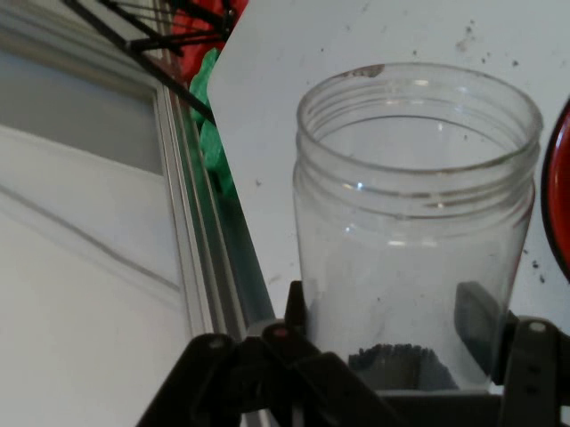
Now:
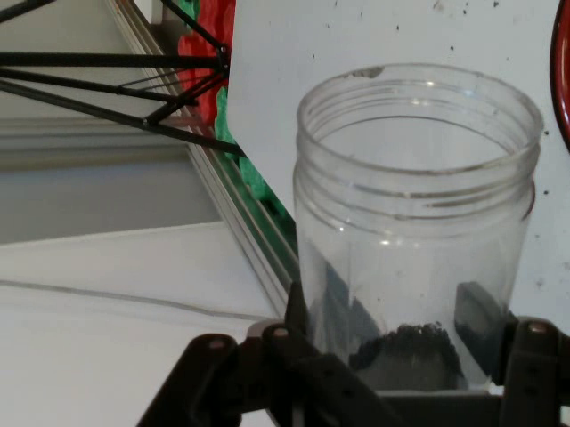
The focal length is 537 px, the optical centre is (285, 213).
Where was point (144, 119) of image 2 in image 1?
[128, 42]
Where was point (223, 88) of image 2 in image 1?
[215, 49]
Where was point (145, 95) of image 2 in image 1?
[133, 21]
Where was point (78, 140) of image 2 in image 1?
[48, 36]
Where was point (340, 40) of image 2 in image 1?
[356, 47]
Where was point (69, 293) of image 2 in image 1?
out of view
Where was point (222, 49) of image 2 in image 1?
[230, 12]
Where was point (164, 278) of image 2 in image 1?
[82, 207]
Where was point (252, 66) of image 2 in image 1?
[257, 38]
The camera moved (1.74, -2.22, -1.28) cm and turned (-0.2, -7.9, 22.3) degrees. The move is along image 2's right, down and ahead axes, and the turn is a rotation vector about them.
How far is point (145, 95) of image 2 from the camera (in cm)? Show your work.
In image 1: (133, 21)
Lens distortion: small
Corrected for the turn = (133, 21) rotated by (0.2, 7.9, -22.3) degrees = (150, 82)
Shift in y = 82 − 95 = -13 px
Pixels from centre = 82 − 213 = -131 px
Depth = (focal length × move down − pixels from centre × move ahead) / shift = (537 × (-2.22) − (-131) × (-1.28)) / (-13) = (-1192.14 − 167.68) / (-13) = -1359.82 / (-13) = 104.6 cm
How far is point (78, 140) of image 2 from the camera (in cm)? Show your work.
In image 1: (48, 36)
Lens distortion: small
Corrected for the turn = (48, 36) rotated by (0.2, 7.9, -22.3) degrees = (84, 128)
Shift in y = 128 − 140 = -12 px
Pixels from centre = 128 − 213 = -85 px
Depth = (focal length × move down − pixels from centre × move ahead) / shift = (537 × (-2.22) − (-85) × (-1.28)) / (-12) = (-1192.14 − 108.8) / (-12) = -1300.94 / (-12) = 108.4 cm
